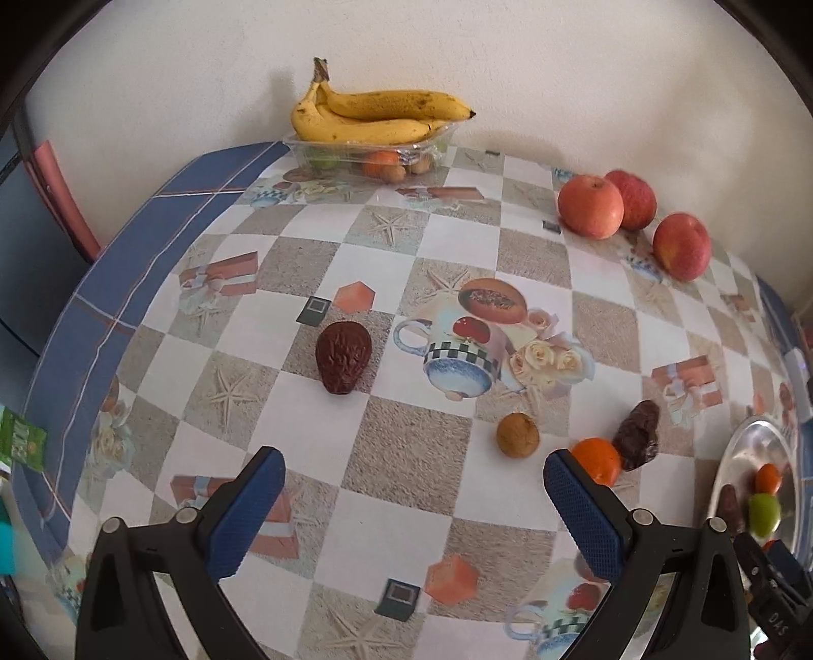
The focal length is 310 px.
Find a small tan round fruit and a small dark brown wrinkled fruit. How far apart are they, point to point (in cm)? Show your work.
Small tan round fruit: pixel (518, 434), depth ≈ 16.3 cm
Small dark brown wrinkled fruit: pixel (343, 344), depth ≈ 18.2 cm
Difference across the image ≈ 11.2 cm
Depth difference = 18.2 − 16.3 = 1.9 cm
Straight-line distance = √(difference across the image² + depth difference²) = √(11.2² + 1.9²) = 11.4 cm
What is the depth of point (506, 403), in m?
0.195
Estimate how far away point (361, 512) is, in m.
0.162
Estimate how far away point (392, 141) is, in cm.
27.2
